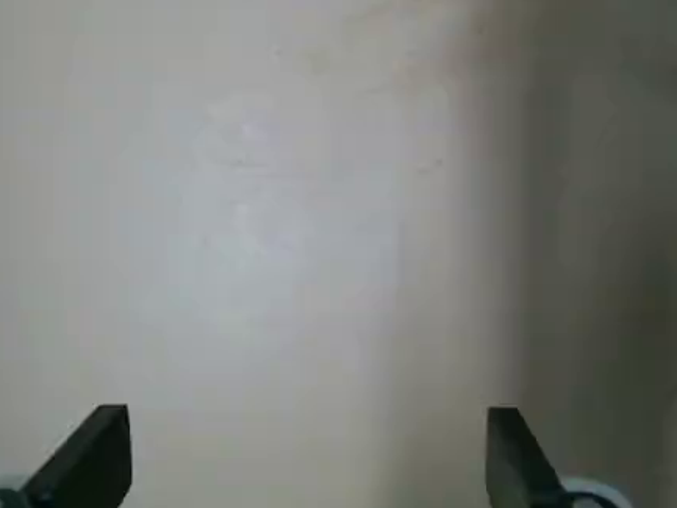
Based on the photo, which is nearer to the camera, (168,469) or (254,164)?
(254,164)

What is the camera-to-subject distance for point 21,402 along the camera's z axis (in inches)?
26.31

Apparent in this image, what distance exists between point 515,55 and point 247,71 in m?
0.243

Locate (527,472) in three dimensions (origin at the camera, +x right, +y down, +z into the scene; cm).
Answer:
(3.5, 4.0, 11.2)

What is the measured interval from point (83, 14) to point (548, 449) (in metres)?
0.629

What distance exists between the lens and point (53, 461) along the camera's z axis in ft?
0.370

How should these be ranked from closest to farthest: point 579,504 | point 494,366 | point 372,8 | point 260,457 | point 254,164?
point 579,504 < point 372,8 < point 254,164 < point 494,366 < point 260,457

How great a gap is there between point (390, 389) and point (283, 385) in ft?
0.362

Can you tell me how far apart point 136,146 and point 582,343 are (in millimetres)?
478

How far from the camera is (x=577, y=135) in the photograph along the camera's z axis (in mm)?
549

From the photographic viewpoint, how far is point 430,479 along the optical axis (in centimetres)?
66.3

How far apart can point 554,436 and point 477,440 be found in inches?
3.11

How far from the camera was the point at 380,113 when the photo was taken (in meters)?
0.554

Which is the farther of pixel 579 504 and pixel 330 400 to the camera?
pixel 330 400

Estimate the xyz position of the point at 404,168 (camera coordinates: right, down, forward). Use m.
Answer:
(0.062, -0.081, 0.567)

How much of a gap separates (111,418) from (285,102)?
0.450 meters

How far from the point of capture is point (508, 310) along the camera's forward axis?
0.601m

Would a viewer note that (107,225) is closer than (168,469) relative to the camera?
Yes

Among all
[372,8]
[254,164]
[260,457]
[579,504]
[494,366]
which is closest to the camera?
[579,504]

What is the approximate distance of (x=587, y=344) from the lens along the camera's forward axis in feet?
1.992

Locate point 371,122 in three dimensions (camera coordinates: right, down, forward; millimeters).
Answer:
(31, -122, 557)

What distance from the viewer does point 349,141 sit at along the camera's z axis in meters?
0.563

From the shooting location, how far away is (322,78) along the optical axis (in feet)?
1.799
